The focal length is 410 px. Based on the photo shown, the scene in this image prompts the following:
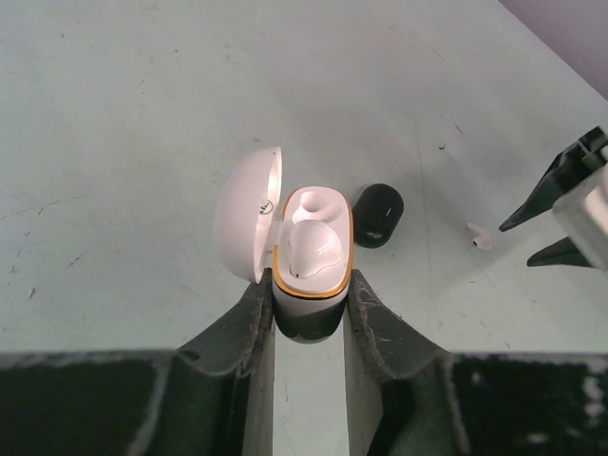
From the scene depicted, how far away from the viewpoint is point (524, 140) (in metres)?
0.49

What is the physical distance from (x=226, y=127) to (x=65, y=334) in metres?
0.21

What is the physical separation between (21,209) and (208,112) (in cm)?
17.0

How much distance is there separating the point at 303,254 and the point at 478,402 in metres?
0.08

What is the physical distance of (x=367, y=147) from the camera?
410mm

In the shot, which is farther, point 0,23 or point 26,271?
point 0,23

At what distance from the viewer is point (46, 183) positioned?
307 mm

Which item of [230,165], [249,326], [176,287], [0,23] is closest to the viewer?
[249,326]

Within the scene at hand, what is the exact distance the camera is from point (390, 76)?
0.49 metres

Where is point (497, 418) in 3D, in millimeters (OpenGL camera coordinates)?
(15, -15, -31)

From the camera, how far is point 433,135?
17.64 inches

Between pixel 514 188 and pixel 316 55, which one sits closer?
pixel 514 188

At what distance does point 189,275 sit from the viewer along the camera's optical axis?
0.30 metres

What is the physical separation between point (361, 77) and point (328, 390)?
35.0cm

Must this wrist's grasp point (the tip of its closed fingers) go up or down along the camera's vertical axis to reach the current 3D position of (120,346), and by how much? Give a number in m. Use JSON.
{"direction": "down", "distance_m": 0.056}

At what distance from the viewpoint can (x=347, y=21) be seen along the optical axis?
20.78 inches

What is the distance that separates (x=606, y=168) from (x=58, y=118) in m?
0.38

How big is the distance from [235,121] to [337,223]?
293mm

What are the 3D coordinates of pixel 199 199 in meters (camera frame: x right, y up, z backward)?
(-0.084, 0.023, -0.331)

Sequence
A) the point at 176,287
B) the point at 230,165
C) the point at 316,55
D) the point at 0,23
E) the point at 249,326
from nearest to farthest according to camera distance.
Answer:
the point at 249,326, the point at 176,287, the point at 230,165, the point at 0,23, the point at 316,55

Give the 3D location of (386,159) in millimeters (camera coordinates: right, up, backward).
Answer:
(83, 69, -408)

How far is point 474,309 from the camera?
0.34 m

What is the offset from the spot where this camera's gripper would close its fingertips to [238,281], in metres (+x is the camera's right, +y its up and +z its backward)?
(-0.052, -0.021, -0.153)

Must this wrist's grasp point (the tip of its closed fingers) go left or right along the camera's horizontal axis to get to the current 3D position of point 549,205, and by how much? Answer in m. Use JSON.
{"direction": "right", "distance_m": 0.161}

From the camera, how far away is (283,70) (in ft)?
1.45

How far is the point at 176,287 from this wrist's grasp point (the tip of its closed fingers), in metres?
0.17

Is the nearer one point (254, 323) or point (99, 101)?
point (254, 323)
